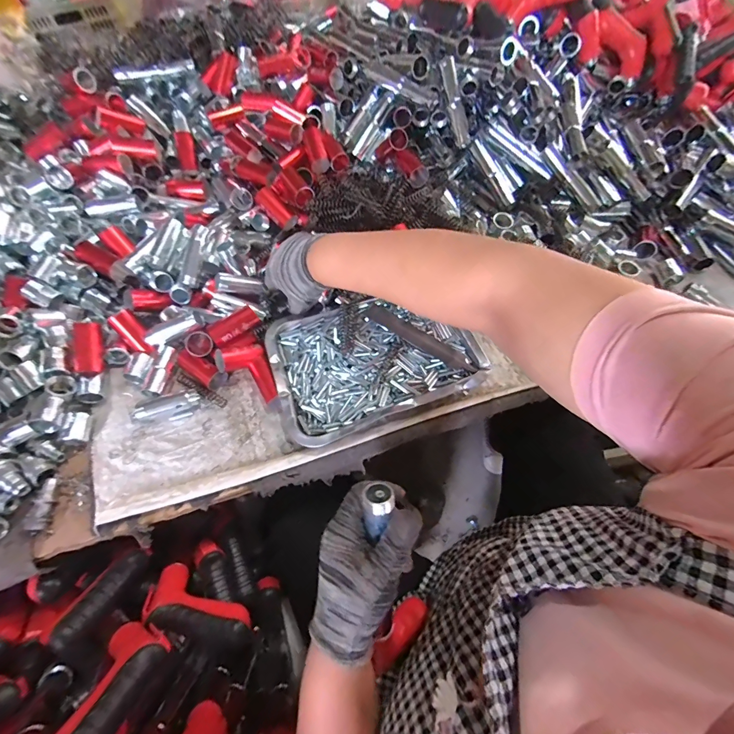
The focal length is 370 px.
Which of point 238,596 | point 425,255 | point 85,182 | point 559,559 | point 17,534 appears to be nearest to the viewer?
point 559,559

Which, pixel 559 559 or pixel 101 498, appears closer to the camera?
pixel 559 559

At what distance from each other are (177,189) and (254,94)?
22.5 cm

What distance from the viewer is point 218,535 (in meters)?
0.514

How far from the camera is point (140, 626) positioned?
395 millimetres

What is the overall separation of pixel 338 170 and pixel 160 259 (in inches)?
12.08

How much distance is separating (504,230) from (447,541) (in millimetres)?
757

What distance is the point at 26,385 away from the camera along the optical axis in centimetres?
44.2

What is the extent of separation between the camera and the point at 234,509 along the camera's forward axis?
516mm

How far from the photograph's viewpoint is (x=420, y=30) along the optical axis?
2.282 feet

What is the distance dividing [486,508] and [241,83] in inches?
42.61

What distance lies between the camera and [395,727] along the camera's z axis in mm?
262

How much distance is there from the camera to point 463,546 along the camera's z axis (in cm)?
51.8

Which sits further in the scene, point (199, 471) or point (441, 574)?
point (441, 574)

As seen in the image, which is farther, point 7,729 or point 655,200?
point 655,200

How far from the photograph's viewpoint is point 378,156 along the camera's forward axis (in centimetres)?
61.5

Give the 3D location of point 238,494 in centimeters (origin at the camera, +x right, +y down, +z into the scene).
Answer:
(-14.6, 14.5, 42.5)

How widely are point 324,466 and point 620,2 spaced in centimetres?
106.7

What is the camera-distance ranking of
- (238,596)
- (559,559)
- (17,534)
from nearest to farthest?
(559,559)
(17,534)
(238,596)

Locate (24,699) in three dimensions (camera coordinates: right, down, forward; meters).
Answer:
(-0.344, 0.334, 0.375)

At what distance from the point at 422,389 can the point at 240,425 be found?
0.750 feet

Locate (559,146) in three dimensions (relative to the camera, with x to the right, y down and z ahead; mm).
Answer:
(293, -335, 567)

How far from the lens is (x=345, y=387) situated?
0.468m
